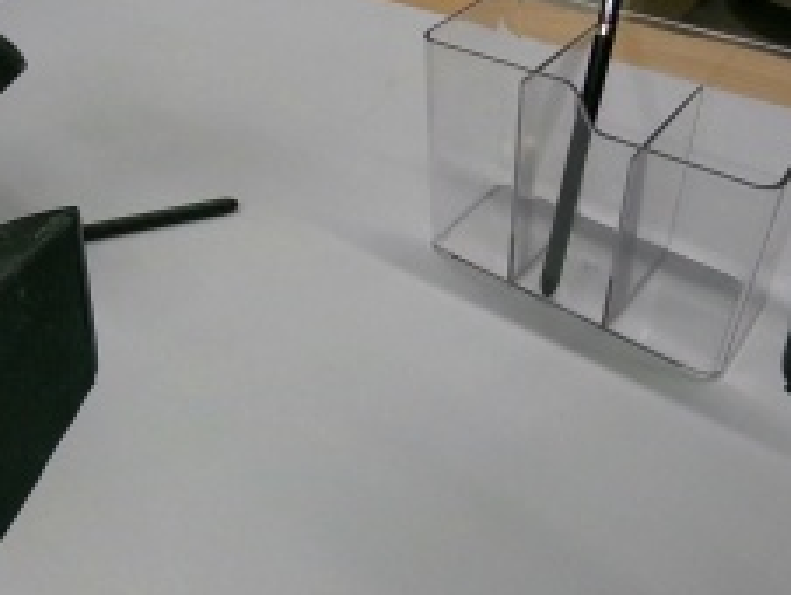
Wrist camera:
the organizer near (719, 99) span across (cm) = 12.6
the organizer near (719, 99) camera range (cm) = 26.9
